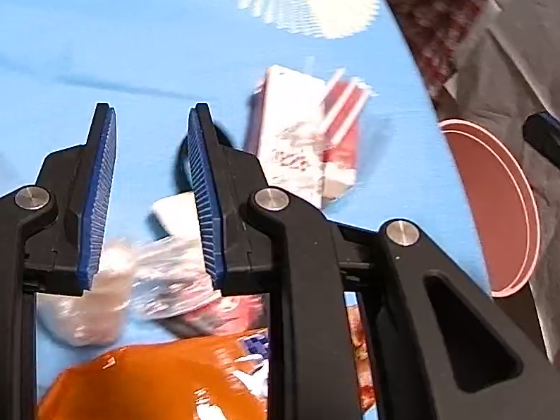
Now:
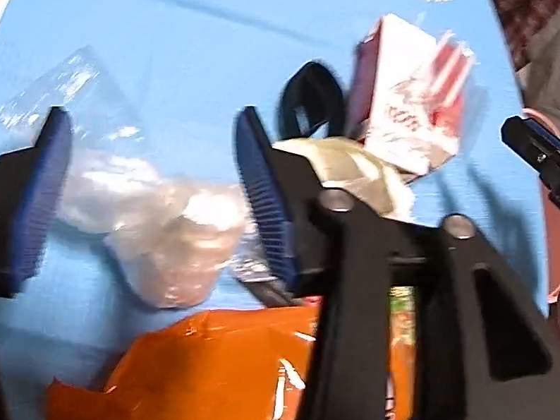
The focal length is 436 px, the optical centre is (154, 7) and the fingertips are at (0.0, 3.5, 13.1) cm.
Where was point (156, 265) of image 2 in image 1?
[64, 309]
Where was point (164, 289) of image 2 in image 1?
[74, 329]
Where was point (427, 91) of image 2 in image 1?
[316, 131]
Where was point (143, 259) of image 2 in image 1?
[50, 305]
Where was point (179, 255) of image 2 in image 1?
[83, 299]
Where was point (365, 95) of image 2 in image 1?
[255, 144]
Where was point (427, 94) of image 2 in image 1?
[316, 134]
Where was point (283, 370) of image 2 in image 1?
[202, 395]
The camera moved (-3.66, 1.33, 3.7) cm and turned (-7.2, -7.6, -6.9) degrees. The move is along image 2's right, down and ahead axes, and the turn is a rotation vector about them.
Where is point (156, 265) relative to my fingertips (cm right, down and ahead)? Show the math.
Same point in image 1: (64, 309)
Lens distortion: too large to triangulate
Depth ≈ 15.5 cm
Right of the camera ≈ 0.1 cm
Down from the camera ≈ 10.5 cm
From the fingertips = (right, down, depth) − fingertips = (0.1, 10.5, 15.5) − (0.0, 3.5, 13.1) = (0.1, 7.0, 2.4) cm
If I closed now, would that point be between the fingertips? no
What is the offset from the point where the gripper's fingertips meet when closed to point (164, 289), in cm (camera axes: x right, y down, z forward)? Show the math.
Same point in image 1: (74, 329)
Lens distortion: too large to triangulate
Depth ≈ 15.5 cm
Right of the camera ≈ 0.4 cm
Down from the camera ≈ 11.8 cm
From the fingertips = (right, down, depth) − fingertips = (0.4, 11.8, 15.5) − (0.0, 3.5, 13.1) = (0.4, 8.3, 2.4) cm
If I closed now, would that point be between the fingertips? no
